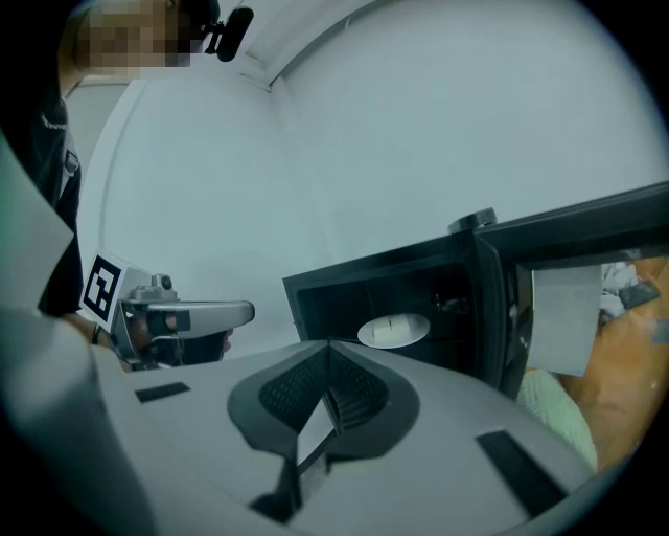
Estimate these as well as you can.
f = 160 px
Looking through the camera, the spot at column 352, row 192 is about 73 centimetres away.
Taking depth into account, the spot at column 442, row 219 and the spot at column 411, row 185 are 19 centimetres apart.
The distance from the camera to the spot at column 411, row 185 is 57 centimetres.
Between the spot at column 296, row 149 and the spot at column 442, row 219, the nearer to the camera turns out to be the spot at column 442, row 219.
